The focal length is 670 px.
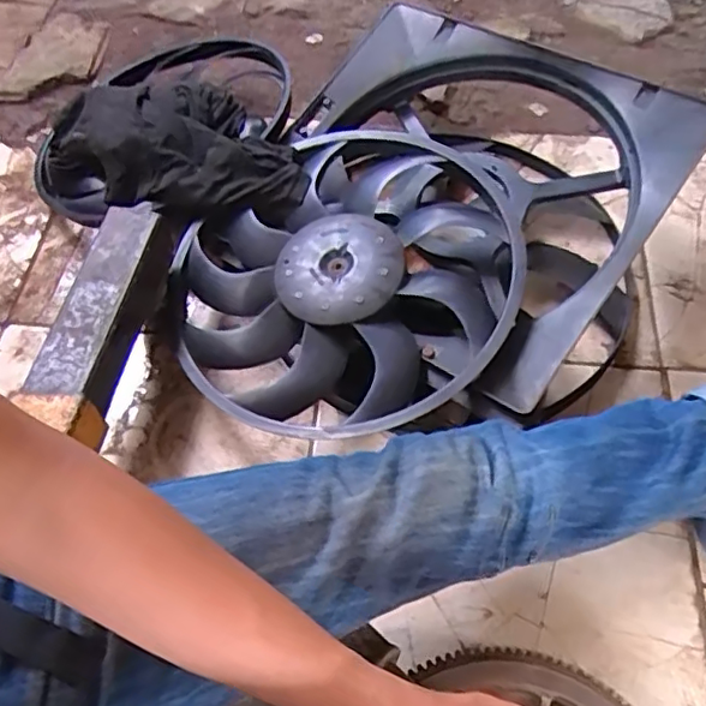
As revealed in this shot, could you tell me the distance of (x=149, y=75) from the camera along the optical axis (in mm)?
1025

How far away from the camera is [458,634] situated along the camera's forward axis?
649 millimetres

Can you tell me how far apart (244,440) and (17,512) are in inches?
17.32

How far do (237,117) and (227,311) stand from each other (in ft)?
0.881

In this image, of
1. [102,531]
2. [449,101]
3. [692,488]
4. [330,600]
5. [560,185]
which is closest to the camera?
[102,531]

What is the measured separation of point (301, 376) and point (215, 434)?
0.427ft

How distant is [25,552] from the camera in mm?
330

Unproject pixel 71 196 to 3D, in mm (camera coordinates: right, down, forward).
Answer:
(-372, -207, 886)

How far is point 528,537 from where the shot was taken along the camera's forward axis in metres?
0.548

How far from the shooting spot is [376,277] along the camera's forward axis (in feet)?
2.396

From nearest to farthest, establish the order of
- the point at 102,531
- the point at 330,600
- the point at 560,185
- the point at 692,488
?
1. the point at 102,531
2. the point at 330,600
3. the point at 692,488
4. the point at 560,185

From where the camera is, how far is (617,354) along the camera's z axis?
811 mm

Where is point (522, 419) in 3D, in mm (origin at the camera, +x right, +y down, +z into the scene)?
(166, 65, 656)

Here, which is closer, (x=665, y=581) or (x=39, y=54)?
(x=665, y=581)

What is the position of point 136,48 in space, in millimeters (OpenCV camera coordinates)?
(-356, -500, 1104)

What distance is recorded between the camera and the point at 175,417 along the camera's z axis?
2.534ft

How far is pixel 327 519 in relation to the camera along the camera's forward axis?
1.556 feet

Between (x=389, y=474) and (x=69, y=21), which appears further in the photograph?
(x=69, y=21)

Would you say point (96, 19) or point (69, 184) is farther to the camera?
point (96, 19)

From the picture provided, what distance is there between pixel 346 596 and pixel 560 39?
1.010 metres

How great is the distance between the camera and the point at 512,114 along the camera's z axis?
1016mm

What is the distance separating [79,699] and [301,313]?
424 mm

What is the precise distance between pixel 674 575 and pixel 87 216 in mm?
793
